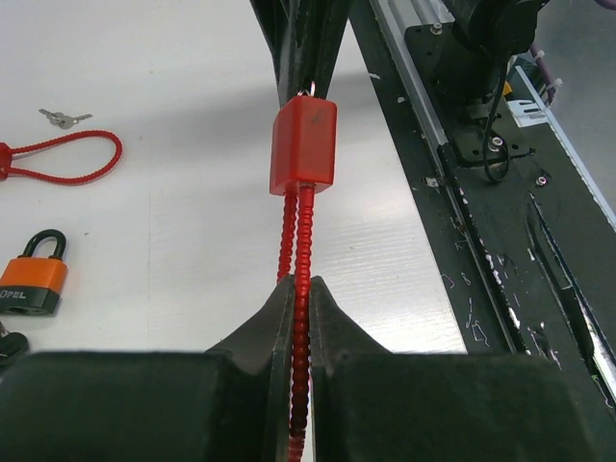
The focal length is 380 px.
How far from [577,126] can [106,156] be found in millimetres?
474

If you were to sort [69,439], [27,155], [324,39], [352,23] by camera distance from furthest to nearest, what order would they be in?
[352,23], [27,155], [324,39], [69,439]

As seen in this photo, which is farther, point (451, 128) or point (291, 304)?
point (451, 128)

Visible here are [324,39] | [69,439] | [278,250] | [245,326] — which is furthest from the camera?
[278,250]

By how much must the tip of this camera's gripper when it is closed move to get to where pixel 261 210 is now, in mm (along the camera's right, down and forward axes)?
(-40, -42, 187)

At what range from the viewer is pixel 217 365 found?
0.110 feet

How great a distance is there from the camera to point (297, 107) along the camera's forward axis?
132 mm

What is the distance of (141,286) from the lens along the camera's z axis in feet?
0.999

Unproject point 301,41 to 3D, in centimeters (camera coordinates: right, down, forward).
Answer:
(-0.3, -7.1, 13.6)

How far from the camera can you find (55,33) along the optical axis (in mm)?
446

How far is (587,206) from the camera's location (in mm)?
333

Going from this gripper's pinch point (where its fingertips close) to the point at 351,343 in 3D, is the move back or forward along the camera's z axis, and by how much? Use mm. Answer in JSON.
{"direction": "back", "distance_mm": 66}

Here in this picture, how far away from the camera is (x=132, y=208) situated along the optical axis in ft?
1.106

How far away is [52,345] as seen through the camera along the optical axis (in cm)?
28.3

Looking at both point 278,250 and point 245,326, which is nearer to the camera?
point 245,326

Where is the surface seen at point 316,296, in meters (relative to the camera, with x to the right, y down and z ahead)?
(0.002, 0.019, 0.118)

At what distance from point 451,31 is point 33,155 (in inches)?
16.57

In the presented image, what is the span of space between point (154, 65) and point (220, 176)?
0.178 m

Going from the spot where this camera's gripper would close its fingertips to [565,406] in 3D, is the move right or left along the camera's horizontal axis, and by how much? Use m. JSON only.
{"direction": "right", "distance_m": 0.026}

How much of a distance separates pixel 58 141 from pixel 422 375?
437 millimetres

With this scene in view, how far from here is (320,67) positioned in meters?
0.143

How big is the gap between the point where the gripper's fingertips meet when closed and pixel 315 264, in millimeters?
165

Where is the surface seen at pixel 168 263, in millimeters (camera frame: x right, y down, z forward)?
(-119, 23, 314)

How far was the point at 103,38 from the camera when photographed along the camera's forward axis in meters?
0.442

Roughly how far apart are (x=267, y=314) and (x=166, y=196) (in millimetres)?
275

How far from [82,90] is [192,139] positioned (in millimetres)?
147
